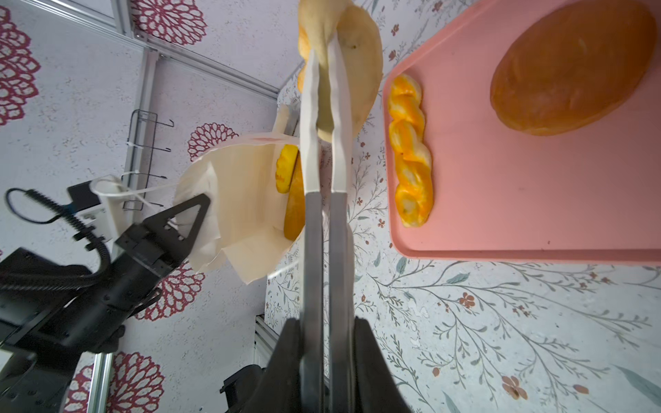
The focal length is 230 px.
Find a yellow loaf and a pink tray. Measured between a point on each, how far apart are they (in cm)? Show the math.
Yellow loaf: at (414, 192), depth ~ 28.8 cm
Pink tray: at (554, 198), depth ~ 20.1 cm
Difference in the image plane ~ 9.0 cm
Depth difference = 28.8 - 20.1 = 8.7 cm
Straight-line distance = sqrt(difference in the image plane**2 + depth difference**2) = sqrt(9.0**2 + 8.7**2) = 12.5 cm
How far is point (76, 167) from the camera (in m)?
0.552
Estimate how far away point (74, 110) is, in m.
0.557
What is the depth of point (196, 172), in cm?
32.8
